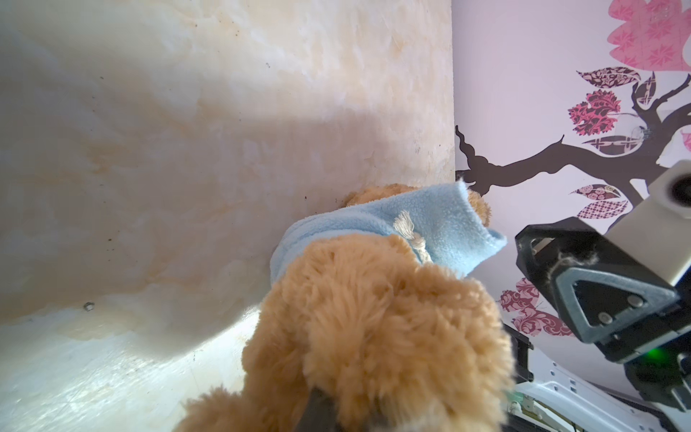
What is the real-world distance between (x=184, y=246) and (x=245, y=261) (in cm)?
4.0

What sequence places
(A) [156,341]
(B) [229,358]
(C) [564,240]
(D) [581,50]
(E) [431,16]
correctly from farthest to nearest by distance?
1. (D) [581,50]
2. (E) [431,16]
3. (C) [564,240]
4. (B) [229,358]
5. (A) [156,341]

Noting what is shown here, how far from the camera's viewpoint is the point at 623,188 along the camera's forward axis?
0.510m

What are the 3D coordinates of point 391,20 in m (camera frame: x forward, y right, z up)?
(0.336, 0.059, 0.241)

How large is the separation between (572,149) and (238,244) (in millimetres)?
712

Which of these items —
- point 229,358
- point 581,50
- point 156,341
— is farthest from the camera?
point 581,50

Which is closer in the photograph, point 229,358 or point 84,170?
point 84,170

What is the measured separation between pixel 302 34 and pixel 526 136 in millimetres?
613

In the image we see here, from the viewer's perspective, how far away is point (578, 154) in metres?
0.542

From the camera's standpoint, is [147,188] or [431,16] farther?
[431,16]

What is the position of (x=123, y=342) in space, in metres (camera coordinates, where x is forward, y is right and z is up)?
(0.118, -0.111, -0.063)

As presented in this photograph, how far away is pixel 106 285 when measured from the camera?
0.370 feet

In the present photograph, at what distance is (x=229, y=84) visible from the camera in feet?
0.514

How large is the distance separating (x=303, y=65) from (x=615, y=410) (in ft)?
1.932

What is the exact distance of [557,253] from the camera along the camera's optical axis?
21.1cm

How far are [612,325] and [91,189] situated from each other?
1.080 feet

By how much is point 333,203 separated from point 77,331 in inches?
7.04

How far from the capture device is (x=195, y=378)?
14.4 cm

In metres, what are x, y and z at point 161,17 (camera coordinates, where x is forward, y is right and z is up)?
(0.127, -0.100, 0.093)

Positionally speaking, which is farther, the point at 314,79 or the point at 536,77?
the point at 536,77

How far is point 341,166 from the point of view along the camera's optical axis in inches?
9.88

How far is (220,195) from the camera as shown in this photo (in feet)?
0.504

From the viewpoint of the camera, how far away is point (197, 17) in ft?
0.463
